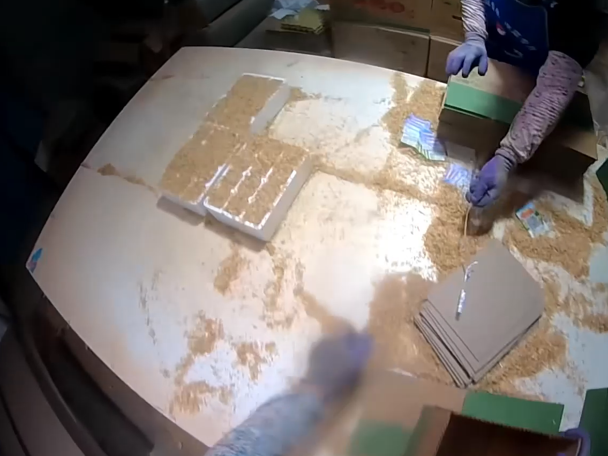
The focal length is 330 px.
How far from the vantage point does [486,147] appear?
0.783m

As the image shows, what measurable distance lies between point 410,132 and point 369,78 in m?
0.306

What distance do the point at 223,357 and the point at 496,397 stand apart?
603 mm

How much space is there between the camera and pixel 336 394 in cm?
48.0

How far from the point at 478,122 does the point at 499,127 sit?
0.066 m

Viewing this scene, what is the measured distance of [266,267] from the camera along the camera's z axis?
2.530ft

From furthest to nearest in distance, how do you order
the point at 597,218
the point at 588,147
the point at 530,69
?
the point at 530,69, the point at 597,218, the point at 588,147

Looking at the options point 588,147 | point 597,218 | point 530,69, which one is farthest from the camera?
point 530,69

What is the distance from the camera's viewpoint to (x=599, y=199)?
0.655m

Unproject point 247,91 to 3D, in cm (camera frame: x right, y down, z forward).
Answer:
(-18.9, -42.8, 97.0)

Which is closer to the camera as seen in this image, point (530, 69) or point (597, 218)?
point (597, 218)

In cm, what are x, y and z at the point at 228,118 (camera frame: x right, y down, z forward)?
(-23.2, -32.1, 92.8)

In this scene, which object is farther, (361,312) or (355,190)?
(355,190)

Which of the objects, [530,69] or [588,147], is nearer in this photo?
[588,147]

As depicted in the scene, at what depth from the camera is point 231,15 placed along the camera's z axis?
1.998m

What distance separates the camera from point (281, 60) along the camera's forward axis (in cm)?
113.3

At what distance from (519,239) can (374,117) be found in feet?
1.739

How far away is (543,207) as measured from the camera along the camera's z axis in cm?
68.7

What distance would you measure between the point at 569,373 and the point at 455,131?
704 mm

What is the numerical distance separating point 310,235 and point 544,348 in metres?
0.616

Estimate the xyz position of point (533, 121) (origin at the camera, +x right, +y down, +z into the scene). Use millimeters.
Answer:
(480, -235, 551)

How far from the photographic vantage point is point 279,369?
26.43 inches

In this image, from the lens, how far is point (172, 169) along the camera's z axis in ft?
2.885
